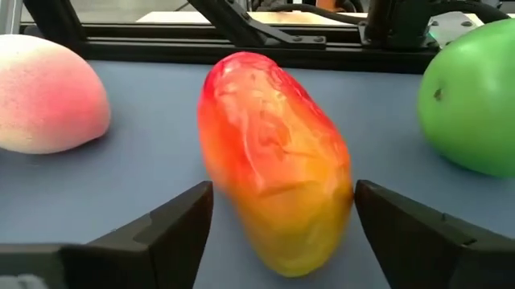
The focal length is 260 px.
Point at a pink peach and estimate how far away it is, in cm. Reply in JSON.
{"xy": [54, 103], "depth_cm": 14.6}
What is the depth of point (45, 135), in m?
0.150
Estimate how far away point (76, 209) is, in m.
0.141
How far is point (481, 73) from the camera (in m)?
0.119
